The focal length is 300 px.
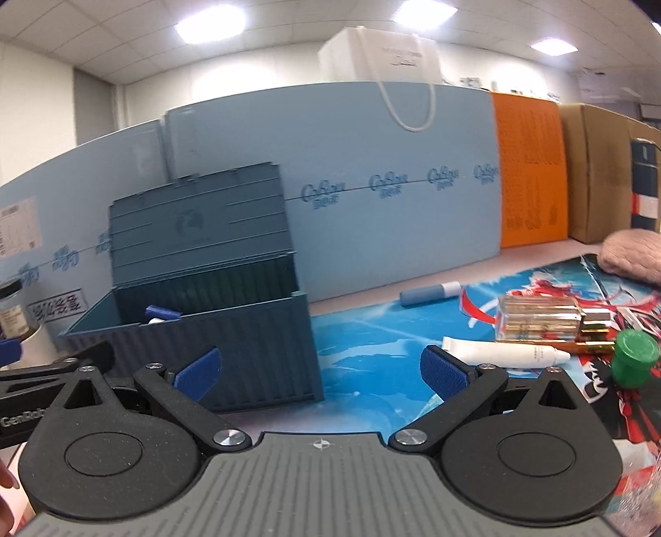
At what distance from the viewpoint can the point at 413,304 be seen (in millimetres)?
357

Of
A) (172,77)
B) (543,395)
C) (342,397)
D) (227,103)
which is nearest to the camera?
(543,395)

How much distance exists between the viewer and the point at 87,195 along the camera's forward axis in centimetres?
31.1

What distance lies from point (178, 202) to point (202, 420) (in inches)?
11.38

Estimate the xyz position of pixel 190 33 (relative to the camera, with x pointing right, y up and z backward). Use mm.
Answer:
(-1371, 2566, -2316)

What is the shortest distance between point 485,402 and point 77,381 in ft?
0.38

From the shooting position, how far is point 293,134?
0.33 m

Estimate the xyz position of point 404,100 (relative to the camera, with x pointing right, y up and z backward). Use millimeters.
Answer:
(111, 228, -347)

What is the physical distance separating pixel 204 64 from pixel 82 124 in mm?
1797

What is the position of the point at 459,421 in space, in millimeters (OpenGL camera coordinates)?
(32, -34, -60)

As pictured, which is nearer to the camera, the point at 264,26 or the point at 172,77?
the point at 264,26

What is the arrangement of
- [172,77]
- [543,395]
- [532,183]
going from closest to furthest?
[543,395] < [532,183] < [172,77]

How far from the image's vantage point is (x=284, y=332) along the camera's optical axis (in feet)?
0.68

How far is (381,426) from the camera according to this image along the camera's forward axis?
196 mm

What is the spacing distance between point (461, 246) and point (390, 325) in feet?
0.67

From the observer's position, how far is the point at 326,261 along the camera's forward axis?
1.282ft

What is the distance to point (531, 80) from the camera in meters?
3.48

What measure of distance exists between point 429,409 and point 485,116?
1.386ft

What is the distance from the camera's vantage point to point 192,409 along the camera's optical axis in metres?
0.07

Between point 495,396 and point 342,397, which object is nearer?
point 495,396

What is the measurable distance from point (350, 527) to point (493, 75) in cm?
535.5

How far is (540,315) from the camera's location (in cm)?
22.5

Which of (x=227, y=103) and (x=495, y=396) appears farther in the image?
(x=227, y=103)
